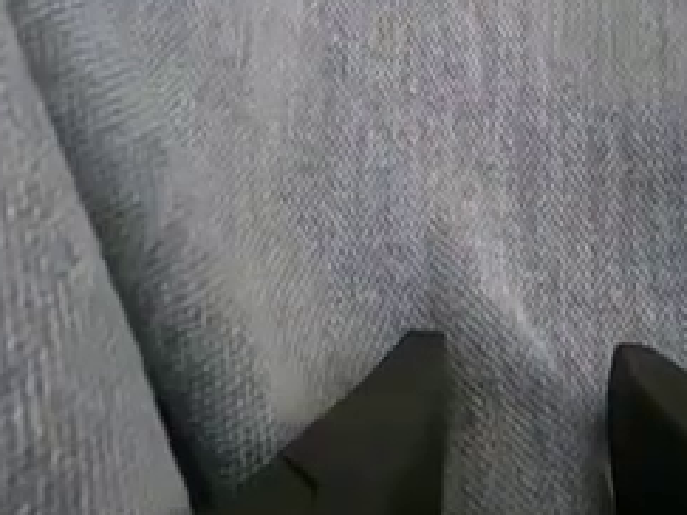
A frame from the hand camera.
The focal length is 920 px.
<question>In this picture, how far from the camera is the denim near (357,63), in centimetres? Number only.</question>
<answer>12.4</answer>
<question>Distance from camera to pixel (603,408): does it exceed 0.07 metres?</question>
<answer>yes</answer>
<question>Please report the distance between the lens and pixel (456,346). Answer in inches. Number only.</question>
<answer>4.3</answer>
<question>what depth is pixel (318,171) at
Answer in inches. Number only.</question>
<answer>4.5</answer>
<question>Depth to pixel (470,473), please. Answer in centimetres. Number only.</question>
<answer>10.1</answer>
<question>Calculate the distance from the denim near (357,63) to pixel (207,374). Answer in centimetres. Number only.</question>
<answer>4.9</answer>
